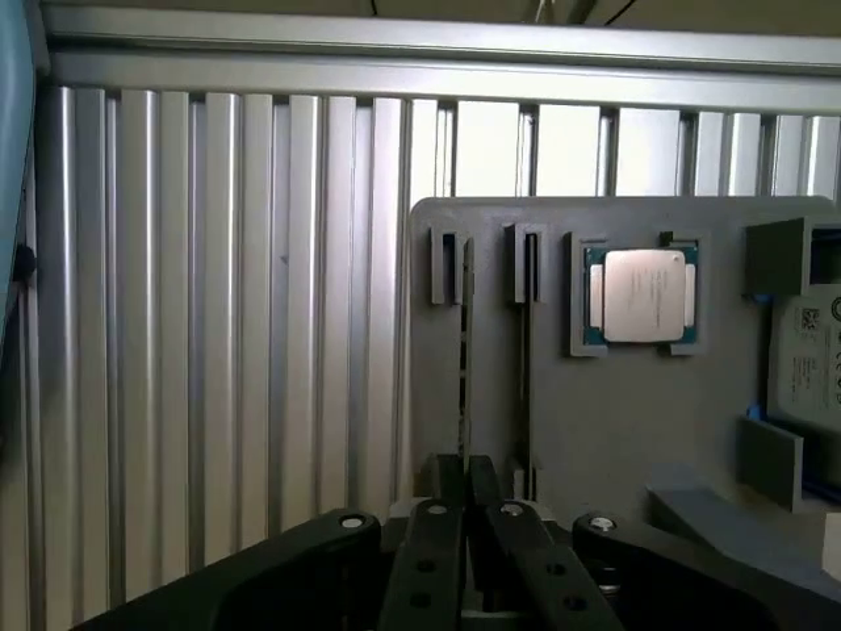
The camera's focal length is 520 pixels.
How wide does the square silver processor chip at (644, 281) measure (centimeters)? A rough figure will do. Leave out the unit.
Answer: 4
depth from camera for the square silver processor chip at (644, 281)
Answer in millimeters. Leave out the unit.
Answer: 233
